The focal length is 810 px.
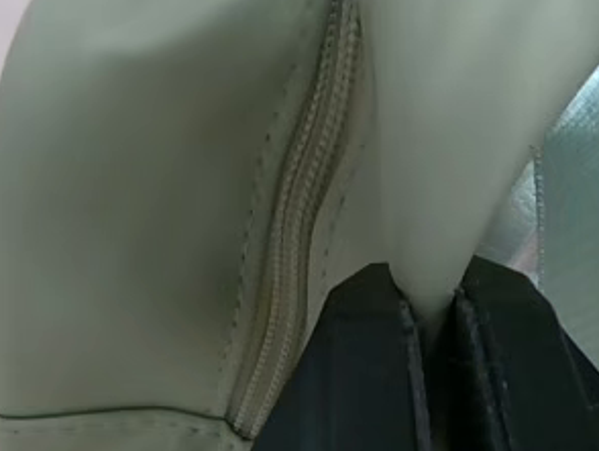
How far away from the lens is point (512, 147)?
8.2 cm

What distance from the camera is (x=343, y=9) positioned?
0.100m

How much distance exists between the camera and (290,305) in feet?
0.385

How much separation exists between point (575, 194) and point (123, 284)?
6.6 cm

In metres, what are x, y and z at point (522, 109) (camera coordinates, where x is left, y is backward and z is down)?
(-0.024, -0.083, -0.012)

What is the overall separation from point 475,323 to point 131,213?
0.192 feet

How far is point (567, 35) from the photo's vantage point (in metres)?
0.087

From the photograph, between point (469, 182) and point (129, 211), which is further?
point (129, 211)

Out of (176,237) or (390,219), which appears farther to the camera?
(176,237)

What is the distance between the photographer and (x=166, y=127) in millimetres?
108

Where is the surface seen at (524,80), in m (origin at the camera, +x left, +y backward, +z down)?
(-0.024, -0.085, -0.016)

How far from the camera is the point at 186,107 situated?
0.107m

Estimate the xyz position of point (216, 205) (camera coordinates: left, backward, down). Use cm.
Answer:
(1.1, -11.5, -0.3)

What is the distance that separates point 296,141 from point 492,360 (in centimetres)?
5.0

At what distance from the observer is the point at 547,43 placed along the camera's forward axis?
87 mm

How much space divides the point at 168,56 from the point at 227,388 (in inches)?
2.10

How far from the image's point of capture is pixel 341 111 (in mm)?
104

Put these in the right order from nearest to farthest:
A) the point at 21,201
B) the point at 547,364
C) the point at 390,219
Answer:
1. the point at 547,364
2. the point at 390,219
3. the point at 21,201

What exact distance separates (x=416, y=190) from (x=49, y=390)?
7.6cm

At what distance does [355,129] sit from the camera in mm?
104

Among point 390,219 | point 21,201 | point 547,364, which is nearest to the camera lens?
point 547,364

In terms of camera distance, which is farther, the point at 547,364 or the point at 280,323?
the point at 280,323
